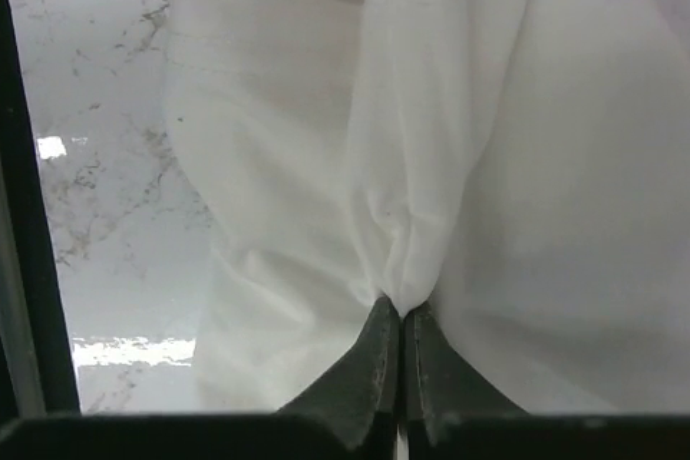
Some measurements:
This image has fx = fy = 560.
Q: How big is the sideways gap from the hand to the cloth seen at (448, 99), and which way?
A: right by 11 millimetres
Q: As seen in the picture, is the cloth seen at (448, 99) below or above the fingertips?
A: above
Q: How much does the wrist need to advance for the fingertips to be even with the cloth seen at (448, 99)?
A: 36 millimetres
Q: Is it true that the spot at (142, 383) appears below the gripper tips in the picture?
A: yes
